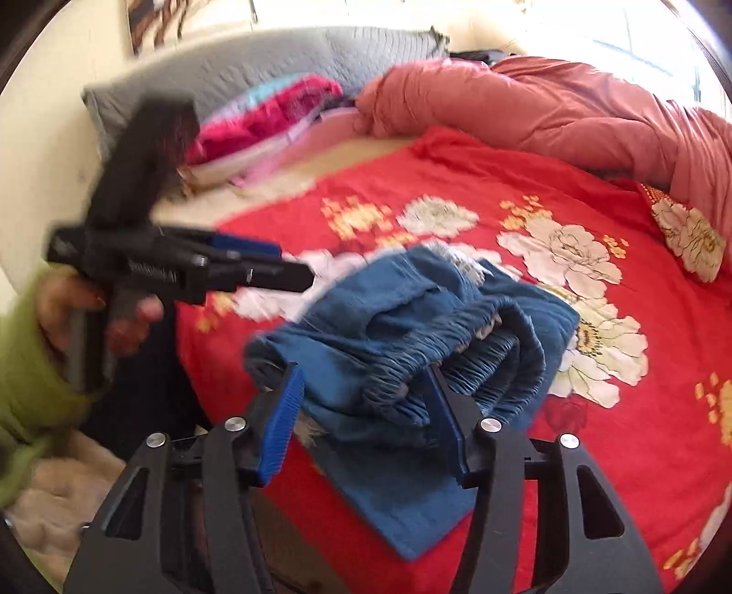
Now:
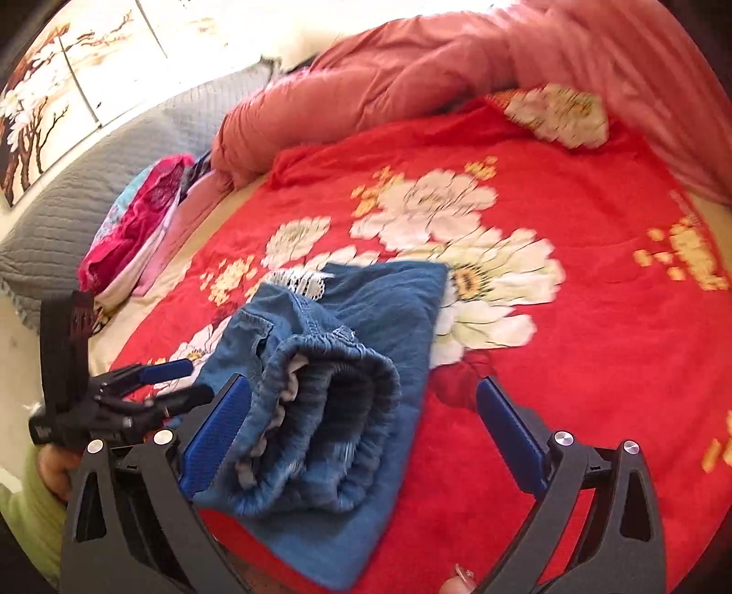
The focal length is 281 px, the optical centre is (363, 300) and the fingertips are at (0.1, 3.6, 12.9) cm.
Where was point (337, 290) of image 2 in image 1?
[495, 289]
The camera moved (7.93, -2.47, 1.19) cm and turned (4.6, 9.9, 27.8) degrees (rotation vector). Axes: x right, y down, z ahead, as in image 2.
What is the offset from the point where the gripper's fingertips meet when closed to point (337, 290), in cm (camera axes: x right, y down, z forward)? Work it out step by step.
Same point in image 1: (495, 289)
Lens distortion: too large to triangulate
Depth by eye ≈ 22.3 cm
Right of the camera = (x − centre x) × depth ÷ focal length = (337 − 363) × 22.3 ÷ 281 = -2.1 cm
Down from the camera = (y − centre y) × depth ÷ focal length = (290 − 300) × 22.3 ÷ 281 = -0.8 cm
From the fingertips = (right, down, depth) − fingertips = (-2.1, -0.8, 22.3) − (0.1, 3.6, 12.9) = (-2.2, -4.4, 9.4) cm
Is that point where the fingertips would close? no
